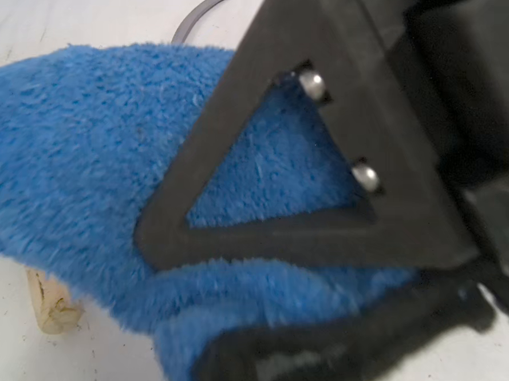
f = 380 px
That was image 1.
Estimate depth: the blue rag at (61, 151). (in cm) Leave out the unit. 9.9
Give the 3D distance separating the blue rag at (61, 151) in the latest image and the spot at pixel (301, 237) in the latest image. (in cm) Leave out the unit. 6.5
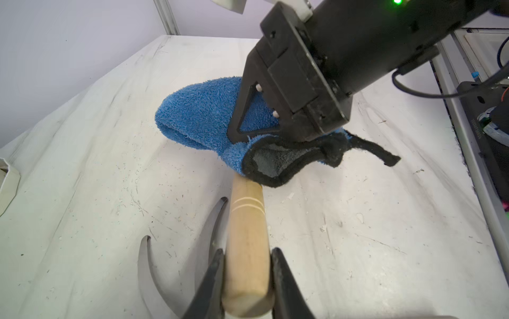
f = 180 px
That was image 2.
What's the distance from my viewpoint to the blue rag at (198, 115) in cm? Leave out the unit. 16.3
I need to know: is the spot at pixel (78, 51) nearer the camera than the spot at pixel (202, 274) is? no
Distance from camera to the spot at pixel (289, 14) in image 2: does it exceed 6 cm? yes
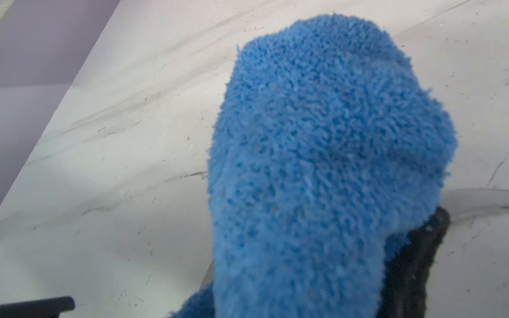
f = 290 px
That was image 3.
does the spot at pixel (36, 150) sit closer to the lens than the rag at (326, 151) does no
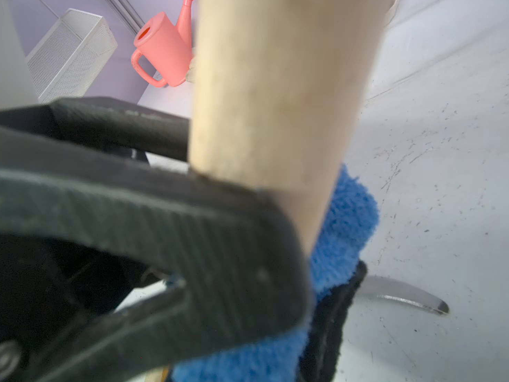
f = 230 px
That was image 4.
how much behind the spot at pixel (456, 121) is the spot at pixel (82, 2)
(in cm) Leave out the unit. 28.5
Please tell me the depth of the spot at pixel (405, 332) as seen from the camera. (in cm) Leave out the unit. 19.2
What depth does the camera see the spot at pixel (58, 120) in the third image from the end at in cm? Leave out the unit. 36.4
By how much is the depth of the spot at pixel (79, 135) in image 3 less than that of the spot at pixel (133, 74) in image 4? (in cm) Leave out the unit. 20.0
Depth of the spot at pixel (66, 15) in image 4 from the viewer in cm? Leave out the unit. 46.8
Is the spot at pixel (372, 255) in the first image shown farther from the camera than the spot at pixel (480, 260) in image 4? no
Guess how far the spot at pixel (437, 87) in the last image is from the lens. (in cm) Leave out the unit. 26.9
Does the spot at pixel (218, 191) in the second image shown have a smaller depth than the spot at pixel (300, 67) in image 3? no
